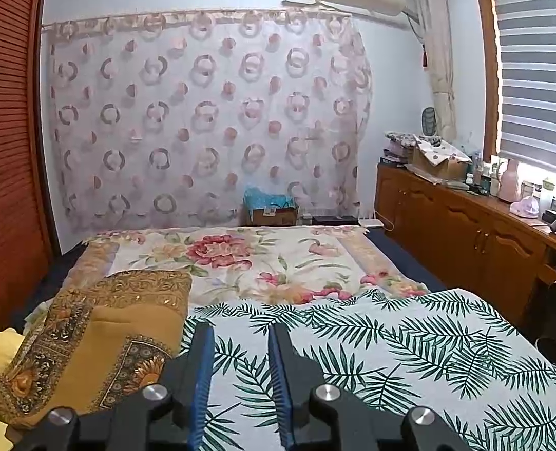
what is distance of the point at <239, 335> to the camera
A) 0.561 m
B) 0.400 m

B

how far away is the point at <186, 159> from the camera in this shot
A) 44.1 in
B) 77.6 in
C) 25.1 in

B

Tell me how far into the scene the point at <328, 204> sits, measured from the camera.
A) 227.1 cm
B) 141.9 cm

A

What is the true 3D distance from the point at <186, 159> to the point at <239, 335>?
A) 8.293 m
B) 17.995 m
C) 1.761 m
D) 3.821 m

C

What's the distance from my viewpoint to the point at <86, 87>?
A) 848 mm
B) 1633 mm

B

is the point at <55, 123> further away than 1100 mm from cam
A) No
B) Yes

B

